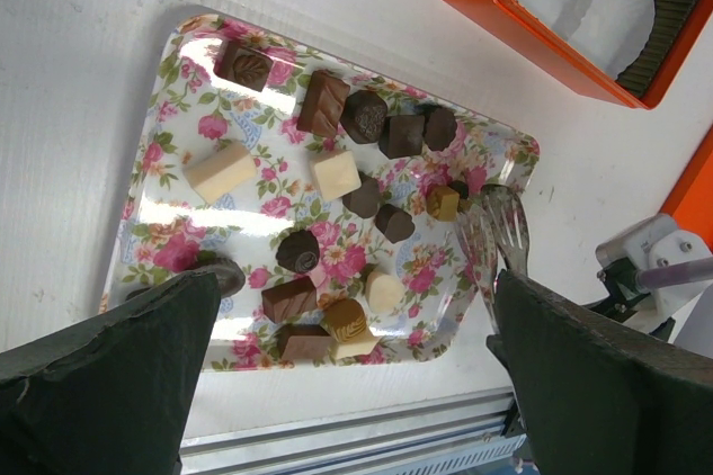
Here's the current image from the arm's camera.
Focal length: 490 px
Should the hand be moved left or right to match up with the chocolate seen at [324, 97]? left
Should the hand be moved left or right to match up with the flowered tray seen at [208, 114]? left
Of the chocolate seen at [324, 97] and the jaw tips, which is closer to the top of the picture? the chocolate seen at [324, 97]
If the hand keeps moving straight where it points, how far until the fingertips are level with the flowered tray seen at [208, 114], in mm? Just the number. 131
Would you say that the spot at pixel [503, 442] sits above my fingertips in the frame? no
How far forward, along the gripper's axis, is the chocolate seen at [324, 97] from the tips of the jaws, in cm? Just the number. 15.0
